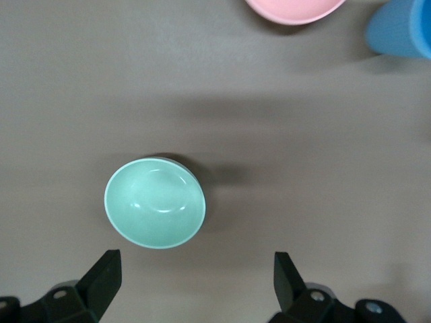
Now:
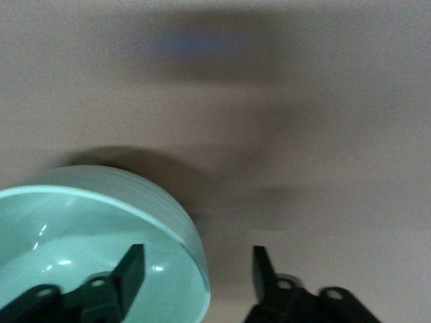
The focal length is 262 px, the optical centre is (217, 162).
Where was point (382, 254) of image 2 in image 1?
[288, 209]
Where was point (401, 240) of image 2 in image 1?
[295, 201]
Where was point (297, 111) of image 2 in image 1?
[241, 138]
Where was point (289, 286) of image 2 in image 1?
on the gripper
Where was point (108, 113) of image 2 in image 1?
[165, 138]
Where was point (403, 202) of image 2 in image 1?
[291, 180]
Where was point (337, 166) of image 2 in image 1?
[259, 162]
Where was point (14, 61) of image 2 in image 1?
[132, 117]
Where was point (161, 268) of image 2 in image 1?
[181, 211]
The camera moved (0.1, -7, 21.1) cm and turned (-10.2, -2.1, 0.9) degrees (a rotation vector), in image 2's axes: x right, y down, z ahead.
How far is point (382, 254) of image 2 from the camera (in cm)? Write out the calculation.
Match in image 1: (288, 209)
Lens distortion: small
With the camera's turn undone = (288, 209) rotated by (10.2, 2.1, -0.9) degrees = (298, 161)
Parallax in y = 161 - 254 = -93 px
Pixels from centre = 161 - 162 = -1 px
Depth = (focal length * move down - pixels from centre * move ahead) / parallax = (262 * (-7) - (-1) * 21.1) / (-93) = (-1834 - (-21.1)) / (-93) = -1812.9 / (-93) = 19.5 cm
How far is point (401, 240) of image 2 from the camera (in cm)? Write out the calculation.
Match in image 1: (295, 201)
Lens distortion: small
With the camera's turn undone = (295, 201) rotated by (10.2, 2.1, -0.9) degrees = (305, 153)
Parallax in x = 305 - 401 = -96 px
Pixels from centre = 305 - 217 = 88 px
Depth = (focal length * move right - pixels from centre * move ahead) / parallax = (262 * 0.1 - 88 * 21.1) / (-96) = (26.2 - 1856.8) / (-96) = -1830.6 / (-96) = 19.1 cm
